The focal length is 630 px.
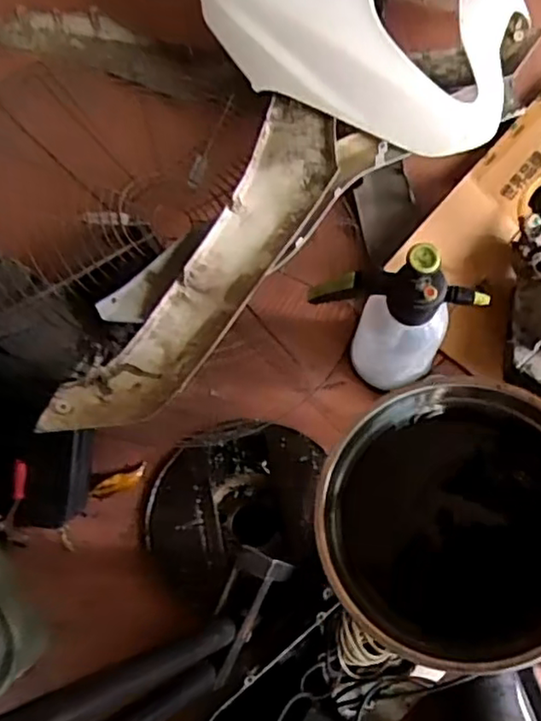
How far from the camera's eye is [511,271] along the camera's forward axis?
1.07 meters

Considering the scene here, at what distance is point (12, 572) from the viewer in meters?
0.89

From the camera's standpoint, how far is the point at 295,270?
1110 mm

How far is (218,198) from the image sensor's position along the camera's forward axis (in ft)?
3.31

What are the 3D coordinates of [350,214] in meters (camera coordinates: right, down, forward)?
(0.134, -0.239, 1.086)

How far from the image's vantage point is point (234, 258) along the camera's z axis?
0.92m

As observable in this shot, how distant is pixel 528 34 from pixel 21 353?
3.244 ft

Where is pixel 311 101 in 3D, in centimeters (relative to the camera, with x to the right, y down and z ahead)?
(6.8, -40.9, 107.0)

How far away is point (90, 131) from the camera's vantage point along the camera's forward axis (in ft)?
3.48

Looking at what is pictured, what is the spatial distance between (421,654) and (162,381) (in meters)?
0.44

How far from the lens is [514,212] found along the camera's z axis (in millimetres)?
1108

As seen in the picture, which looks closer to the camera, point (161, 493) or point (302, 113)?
point (161, 493)

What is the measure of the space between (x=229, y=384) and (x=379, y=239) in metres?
0.39

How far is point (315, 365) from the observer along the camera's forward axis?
1.04 meters

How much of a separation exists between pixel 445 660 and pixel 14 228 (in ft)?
3.07

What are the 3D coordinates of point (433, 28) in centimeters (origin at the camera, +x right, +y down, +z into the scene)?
(31.4, -62.6, 127.8)

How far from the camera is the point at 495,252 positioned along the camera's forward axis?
42.20 inches

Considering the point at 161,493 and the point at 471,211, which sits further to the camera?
the point at 471,211

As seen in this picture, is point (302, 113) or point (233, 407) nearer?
point (233, 407)

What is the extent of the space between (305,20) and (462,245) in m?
0.42

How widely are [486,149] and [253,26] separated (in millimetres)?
425
